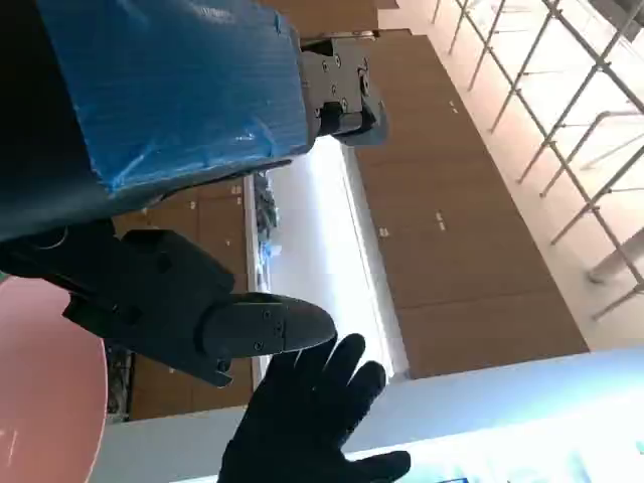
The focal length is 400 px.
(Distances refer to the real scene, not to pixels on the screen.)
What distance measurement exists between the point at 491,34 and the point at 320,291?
2.820 m

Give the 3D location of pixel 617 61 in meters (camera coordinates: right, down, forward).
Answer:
(2.048, -1.258, 2.700)

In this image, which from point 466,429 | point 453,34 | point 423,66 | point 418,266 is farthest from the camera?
point 453,34

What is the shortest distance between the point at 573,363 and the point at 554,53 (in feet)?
9.625

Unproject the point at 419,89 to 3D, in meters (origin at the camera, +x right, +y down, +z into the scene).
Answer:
(0.641, -1.010, 2.559)

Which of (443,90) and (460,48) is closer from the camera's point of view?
(443,90)

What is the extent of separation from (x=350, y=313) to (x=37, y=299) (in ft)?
6.297

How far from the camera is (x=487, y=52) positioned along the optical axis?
350.2 cm

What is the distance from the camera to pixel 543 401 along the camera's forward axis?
3.444 ft

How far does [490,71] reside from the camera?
11.244 feet

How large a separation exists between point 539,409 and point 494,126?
2562 millimetres

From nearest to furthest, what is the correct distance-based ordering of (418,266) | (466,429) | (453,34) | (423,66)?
(466,429) < (418,266) < (423,66) < (453,34)

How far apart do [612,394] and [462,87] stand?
2.950 m

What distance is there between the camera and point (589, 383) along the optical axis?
3.545 feet

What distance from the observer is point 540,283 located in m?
1.825

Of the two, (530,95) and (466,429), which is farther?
(530,95)

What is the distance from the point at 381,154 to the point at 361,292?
79.6 centimetres

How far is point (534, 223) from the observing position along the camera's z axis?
8.595ft

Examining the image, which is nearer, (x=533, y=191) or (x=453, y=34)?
(x=533, y=191)

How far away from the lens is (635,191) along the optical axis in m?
2.500

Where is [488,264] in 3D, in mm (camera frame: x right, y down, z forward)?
(803, 96, 1883)

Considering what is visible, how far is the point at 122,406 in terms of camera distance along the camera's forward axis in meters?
1.627

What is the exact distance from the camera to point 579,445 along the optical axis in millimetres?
1106
